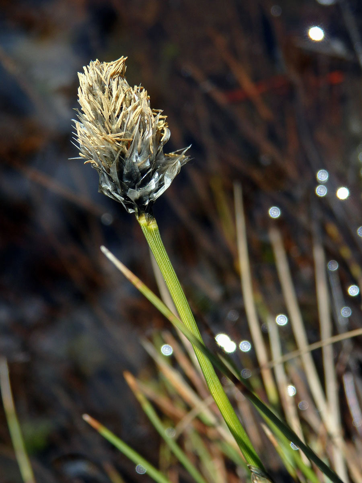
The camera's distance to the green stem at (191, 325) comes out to 2.5 inches.
